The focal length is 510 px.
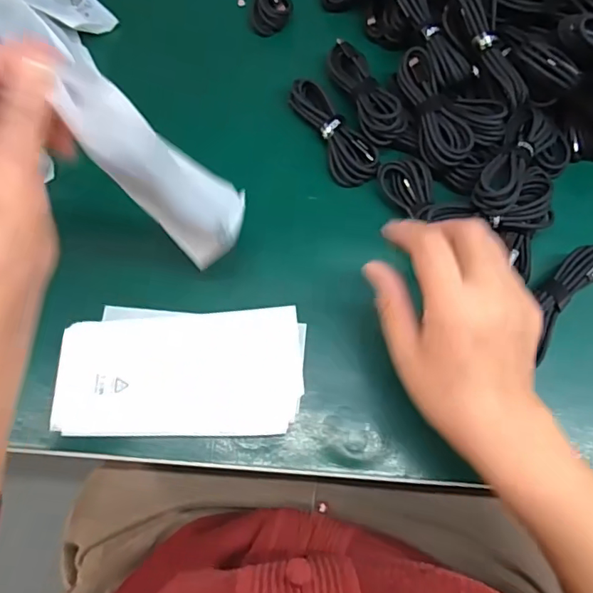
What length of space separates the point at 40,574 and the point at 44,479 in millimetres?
99

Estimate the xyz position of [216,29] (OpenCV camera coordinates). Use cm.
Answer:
(-8.0, -26.7, 49.6)

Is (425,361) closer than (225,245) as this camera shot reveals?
Yes

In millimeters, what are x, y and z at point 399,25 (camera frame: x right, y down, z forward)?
(93, -247, 454)

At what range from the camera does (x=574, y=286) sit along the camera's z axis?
387 mm

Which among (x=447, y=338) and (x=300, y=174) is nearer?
(x=447, y=338)

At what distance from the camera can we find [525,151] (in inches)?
15.62

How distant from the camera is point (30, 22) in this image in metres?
0.431

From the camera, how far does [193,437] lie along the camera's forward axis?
14.72 inches

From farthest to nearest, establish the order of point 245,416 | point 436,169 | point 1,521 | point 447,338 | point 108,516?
1. point 1,521
2. point 108,516
3. point 436,169
4. point 245,416
5. point 447,338

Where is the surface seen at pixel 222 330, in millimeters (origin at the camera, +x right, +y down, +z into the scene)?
(-58, 27, 403)

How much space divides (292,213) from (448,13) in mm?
223

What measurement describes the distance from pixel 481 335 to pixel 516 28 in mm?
313

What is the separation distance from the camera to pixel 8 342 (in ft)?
0.848

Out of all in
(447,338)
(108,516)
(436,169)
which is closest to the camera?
(447,338)

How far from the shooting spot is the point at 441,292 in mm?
277

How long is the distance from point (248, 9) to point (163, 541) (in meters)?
0.497

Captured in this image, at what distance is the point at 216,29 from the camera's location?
1.628 feet

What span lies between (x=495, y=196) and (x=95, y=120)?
0.914 ft

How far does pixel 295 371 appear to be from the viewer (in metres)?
0.387

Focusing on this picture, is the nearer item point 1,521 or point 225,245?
point 225,245

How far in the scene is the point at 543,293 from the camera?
38.8 cm

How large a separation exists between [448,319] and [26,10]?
0.456 metres
